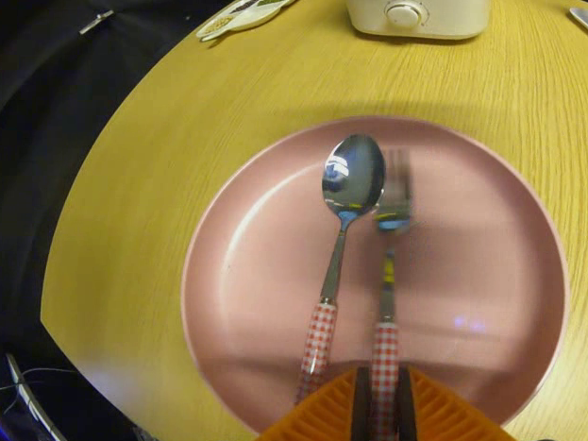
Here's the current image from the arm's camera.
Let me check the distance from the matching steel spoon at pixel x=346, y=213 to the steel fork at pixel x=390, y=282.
5.1 centimeters.
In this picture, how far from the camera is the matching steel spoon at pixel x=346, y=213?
17.4 centimeters.
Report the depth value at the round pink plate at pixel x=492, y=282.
12.8 centimeters.
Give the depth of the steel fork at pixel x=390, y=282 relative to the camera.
14.9 centimeters.
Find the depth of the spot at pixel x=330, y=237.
17.4 centimeters.
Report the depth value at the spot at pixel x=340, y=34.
27.3 centimeters.
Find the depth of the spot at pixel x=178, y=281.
22.0 centimeters.
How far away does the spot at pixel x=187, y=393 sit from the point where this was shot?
18.8 centimeters.
